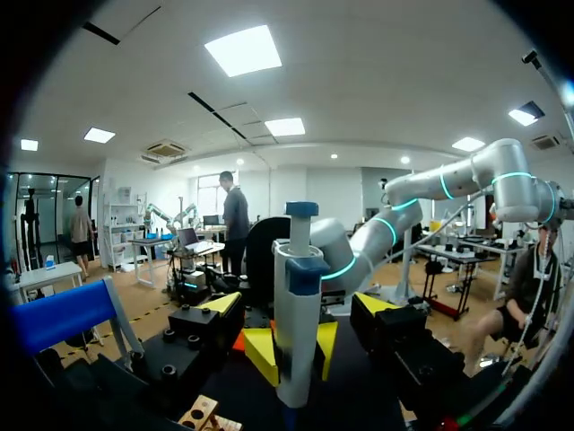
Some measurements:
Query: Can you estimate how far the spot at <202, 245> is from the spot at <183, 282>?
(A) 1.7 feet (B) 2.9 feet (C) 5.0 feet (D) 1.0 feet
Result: (A)
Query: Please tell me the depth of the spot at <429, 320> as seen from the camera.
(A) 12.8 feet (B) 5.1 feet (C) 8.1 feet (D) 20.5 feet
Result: (B)
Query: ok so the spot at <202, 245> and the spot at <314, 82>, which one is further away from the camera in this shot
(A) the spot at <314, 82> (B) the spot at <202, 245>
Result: (B)
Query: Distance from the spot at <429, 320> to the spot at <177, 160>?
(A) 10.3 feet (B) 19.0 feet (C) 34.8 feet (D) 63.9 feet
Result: (B)
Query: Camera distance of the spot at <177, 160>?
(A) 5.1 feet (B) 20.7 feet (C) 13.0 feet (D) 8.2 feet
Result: (C)
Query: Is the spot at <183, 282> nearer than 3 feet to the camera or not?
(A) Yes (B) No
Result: (B)
